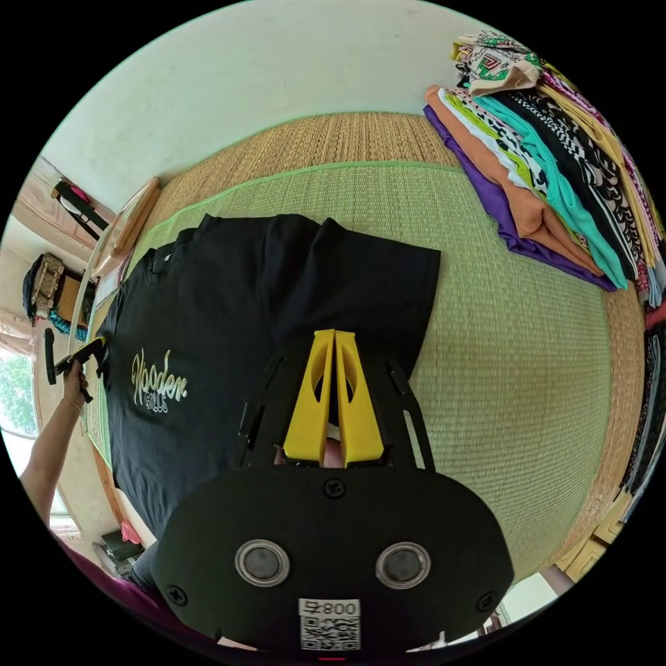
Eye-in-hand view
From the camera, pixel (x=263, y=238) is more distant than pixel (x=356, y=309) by 3.5 cm.
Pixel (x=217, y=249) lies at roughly 24.1 cm from the camera.
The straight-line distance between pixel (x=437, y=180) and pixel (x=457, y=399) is 29.8 cm.
